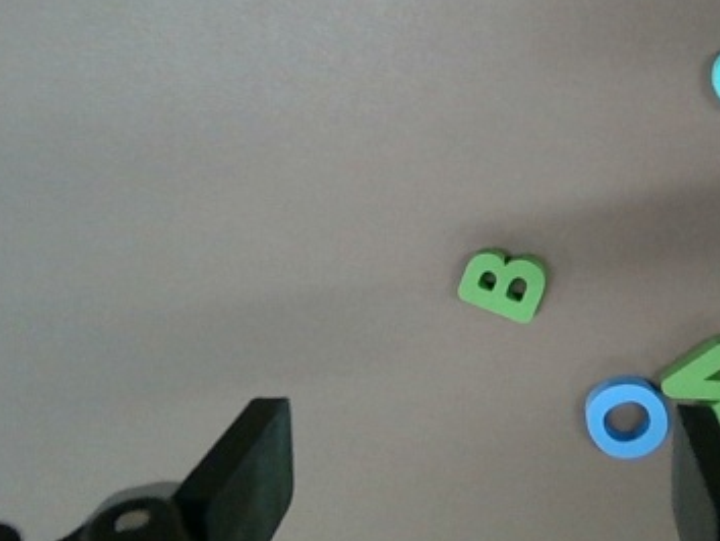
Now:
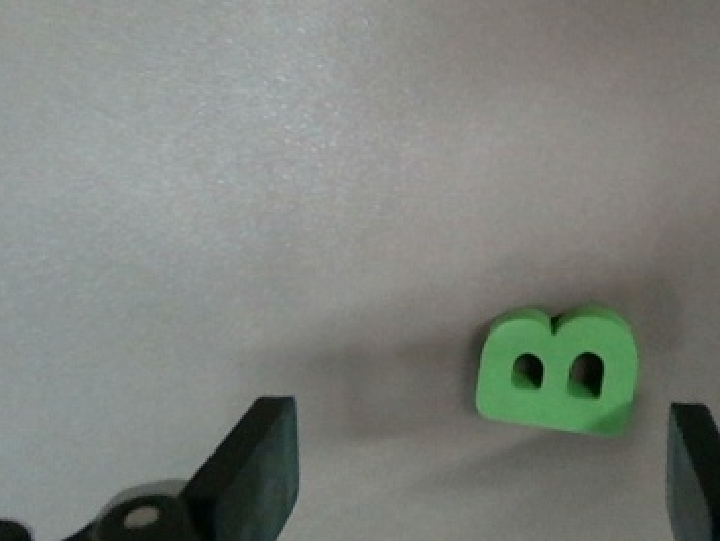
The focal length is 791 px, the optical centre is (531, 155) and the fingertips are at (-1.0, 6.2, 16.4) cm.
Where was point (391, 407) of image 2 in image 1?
[411, 283]
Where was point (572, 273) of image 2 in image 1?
[522, 236]
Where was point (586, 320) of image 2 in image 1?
[524, 262]
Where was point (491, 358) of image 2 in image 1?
[470, 270]
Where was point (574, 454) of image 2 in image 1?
[502, 327]
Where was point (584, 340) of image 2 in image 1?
[520, 271]
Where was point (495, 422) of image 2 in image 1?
[465, 302]
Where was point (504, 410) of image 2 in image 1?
[472, 298]
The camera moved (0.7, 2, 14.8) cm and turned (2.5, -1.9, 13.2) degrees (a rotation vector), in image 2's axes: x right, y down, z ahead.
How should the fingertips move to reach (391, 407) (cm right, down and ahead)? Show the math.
In image 1: (411, 283)
Lens distortion: small
Without the rotation = (411, 283) rotated by (-2.5, 1.9, -13.2) degrees = (473, 339)
Disparity in x = 473 - 391 = 82 px
Pixels from centre = 473 - 531 = -58 px
Depth = (focal length * move right - pixels from centre * move ahead) / disparity = (791 * 0.7 - (-58) * 14.8) / 82 = (553.7 - (-858.4)) / 82 = 1412.1 / 82 = 17.2 cm
Right of the camera = (x - centre x) * depth / focal length = (391 - 531) * 17.2 / 791 = -3.0 cm
Down from the camera = (y - centre y) * depth / focal length = (407 - 155) * 17.2 / 791 = 5.5 cm
Offset = (right, down, depth) - fingertips = (-3.0, 5.5, 17.2) - (-1.0, 6.2, 16.4) = (-2.0, -0.7, 0.8) cm
Is that point where the fingertips would close? maybe
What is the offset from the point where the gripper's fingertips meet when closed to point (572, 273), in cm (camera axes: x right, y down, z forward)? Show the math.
In image 1: (522, 236)
Lens distortion: small
Without the rotation = (522, 236) rotated by (-2.5, 1.9, -13.2) degrees = (571, 268)
Disparity in y = 268 - 273 = -5 px, too small to triangulate
Depth by eye ≈ 16.1 cm
Right of the camera = (x - centre x) * depth / focal length = (572 - 531) * 16.1 / 791 = 0.8 cm
Down from the camera = (y - centre y) * depth / focal length = (273 - 155) * 16.1 / 791 = 2.4 cm
Offset = (right, down, depth) - fingertips = (0.8, 2.4, 16.1) - (-1.0, 6.2, 16.4) = (1.8, -3.8, -0.3) cm
Is that point where the fingertips would close? no
